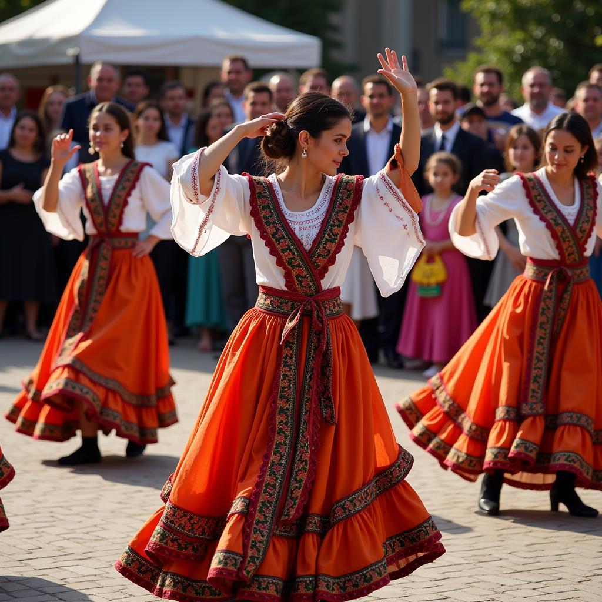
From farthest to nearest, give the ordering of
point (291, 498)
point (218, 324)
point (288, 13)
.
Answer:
point (288, 13) > point (218, 324) > point (291, 498)

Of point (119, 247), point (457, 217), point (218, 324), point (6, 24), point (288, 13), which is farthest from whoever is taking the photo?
point (288, 13)

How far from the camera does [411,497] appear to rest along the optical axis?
4203mm

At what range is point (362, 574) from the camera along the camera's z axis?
3855mm

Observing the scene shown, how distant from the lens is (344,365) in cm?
417

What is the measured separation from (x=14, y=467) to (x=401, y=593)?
9.39ft

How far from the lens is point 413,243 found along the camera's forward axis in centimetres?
423

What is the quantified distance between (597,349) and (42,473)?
3.08 metres

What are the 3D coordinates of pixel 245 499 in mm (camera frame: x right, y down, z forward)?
(-188, 671, 3891)

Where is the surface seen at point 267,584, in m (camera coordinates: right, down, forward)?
(-0.11, 0.93, 3.77)

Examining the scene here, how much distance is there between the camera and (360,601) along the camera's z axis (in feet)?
14.5

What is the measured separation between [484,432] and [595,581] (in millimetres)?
1170

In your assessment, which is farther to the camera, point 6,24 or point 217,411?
point 6,24

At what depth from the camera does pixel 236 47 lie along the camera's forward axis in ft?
42.3

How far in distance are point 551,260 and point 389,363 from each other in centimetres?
461

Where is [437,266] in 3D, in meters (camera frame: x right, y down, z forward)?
(1.15, -0.30, 9.72)

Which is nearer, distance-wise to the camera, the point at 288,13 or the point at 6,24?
the point at 6,24

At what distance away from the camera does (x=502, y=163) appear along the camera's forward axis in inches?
385

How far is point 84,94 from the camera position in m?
11.0

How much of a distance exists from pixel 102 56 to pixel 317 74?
2.53 metres

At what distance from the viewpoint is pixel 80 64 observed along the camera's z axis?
40.9 ft

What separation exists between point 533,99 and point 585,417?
18.4 feet

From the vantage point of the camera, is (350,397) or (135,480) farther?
(135,480)
